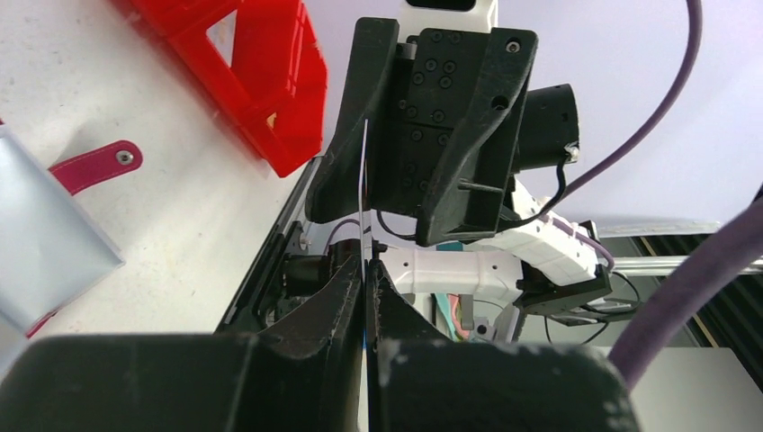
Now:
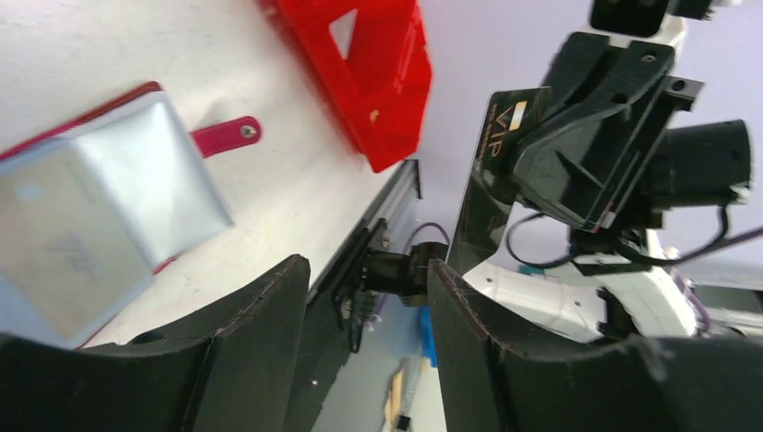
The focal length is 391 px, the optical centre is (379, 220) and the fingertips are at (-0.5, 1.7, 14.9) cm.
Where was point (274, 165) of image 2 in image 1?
[166, 186]
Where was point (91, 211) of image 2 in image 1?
out of view
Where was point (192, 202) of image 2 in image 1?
[65, 247]
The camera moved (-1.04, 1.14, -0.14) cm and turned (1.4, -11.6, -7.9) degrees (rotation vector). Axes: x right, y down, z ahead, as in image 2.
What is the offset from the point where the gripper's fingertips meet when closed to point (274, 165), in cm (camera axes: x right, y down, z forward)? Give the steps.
Match in image 1: (166, 186)
Lens distortion: small
Without the rotation = (166, 186) rotated by (-1.4, 11.6, 7.9) degrees = (265, 177)
Disparity in y = 177 - 165 = 12 px
Pixels from centre = 177 - 220 = -43 px
Depth = (focal length * move down - pixels from centre * move ahead) / disparity = (391 * 1.14 - (-43) * (-0.14)) / 12 = (445.74 - 6.02) / 12 = 439.72 / 12 = 36.6 cm
Right of the camera = (x - centre x) * depth / focal length = (274 - 379) * 36.6 / 391 = -9.8 cm
Down from the camera = (y - centre y) * depth / focal length = (165 - 220) * 36.6 / 391 = -5.1 cm
From the fingertips = (right, down, depth) - fingertips = (-9.8, -5.1, 36.6) - (-0.5, 1.7, 14.9) = (-9.3, -6.8, 21.7) cm
Between the fingers? no
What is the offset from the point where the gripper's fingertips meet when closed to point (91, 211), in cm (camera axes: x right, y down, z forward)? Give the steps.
Match in image 1: out of view, so can't triangulate
Depth ≈ 20.3 cm
Right of the camera ≈ -15.2 cm
Down from the camera ≈ -0.5 cm
From the fingertips = (right, down, depth) - fingertips = (-15.2, -0.5, 20.3) - (-0.5, 1.7, 14.9) = (-14.7, -2.2, 5.4) cm
Between the fingers? no
